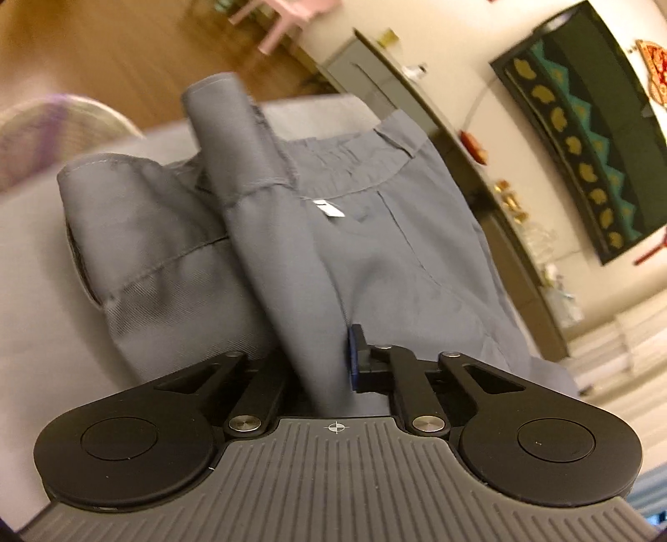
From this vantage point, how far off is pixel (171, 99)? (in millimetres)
874
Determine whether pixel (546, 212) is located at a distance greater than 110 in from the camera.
No
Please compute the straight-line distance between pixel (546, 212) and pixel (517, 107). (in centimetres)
71.9
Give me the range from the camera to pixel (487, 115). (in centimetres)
163.0
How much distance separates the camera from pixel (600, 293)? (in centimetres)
184.9
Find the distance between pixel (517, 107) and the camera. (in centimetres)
152.0
